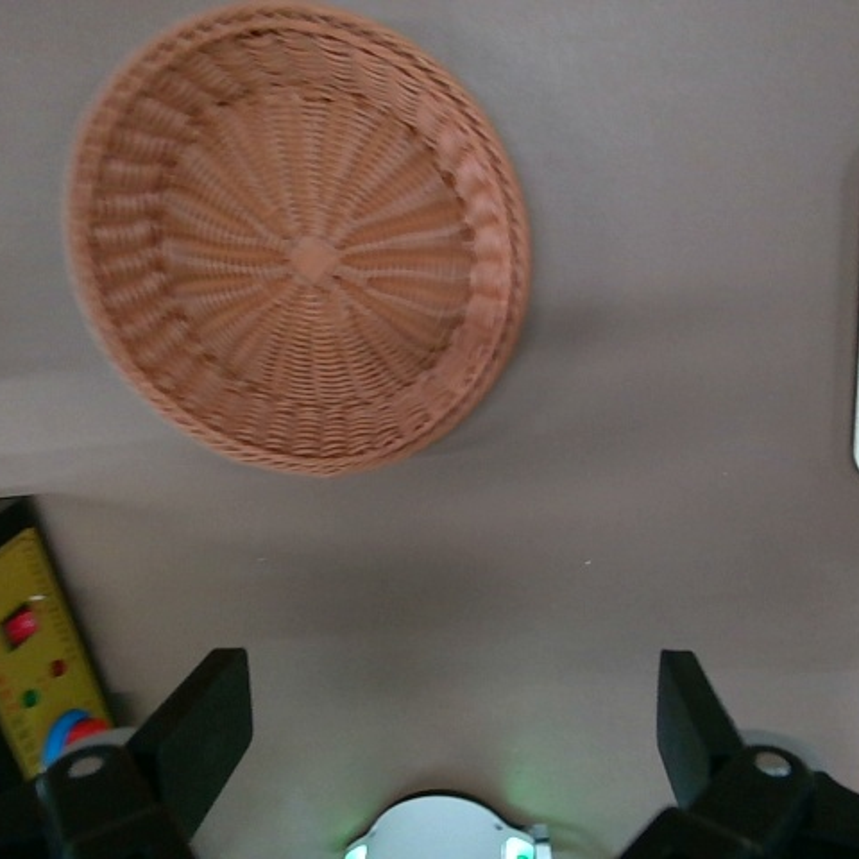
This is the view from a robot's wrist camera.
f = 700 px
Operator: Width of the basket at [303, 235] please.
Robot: Around 0.290 m
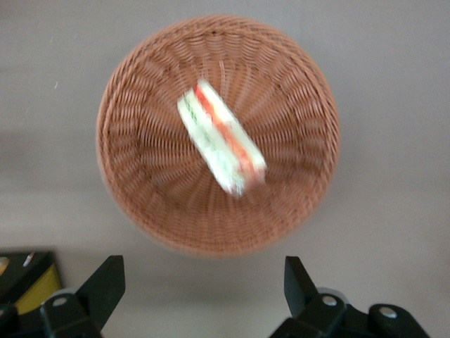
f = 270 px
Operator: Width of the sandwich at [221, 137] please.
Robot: Around 0.053 m
